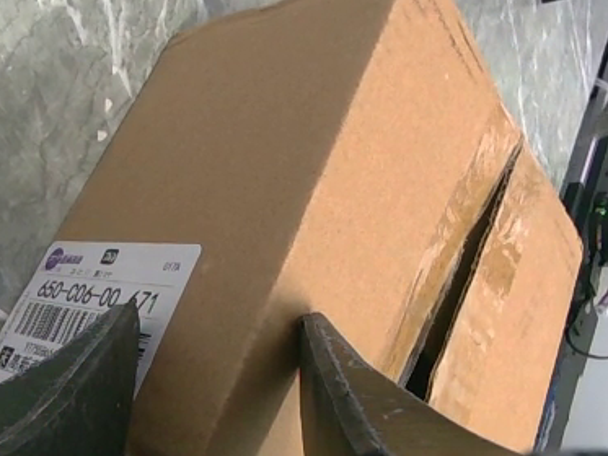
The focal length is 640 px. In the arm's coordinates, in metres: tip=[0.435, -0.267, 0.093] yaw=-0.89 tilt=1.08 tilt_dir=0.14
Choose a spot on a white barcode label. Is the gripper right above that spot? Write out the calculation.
White barcode label: at (85, 277)
Spot straight below the gripper: (215, 324)
Offset right in the picture ≈ -0.004 m
Offset up in the picture ≈ 0.008 m
Picture right, in the arm's axes = (cos(yaw), sin(yaw)) = (cos(-0.89), sin(-0.89)) = (0.629, -0.777)
Picture up, in the arm's axes = (-sin(yaw), cos(yaw)) = (0.777, 0.629)
Move = offset right × picture right + offset up × picture up = -0.004 × (0.629, -0.777) + 0.008 × (0.777, 0.629) = (0.004, 0.008) m
New position = tip + move = (0.435, -0.267) + (0.004, 0.008) = (0.439, -0.259) m
Length of the move = √(0.004² + 0.008²) = 0.009 m
Lined up (within 0.02 m)? 0.009 < 0.02, so yes
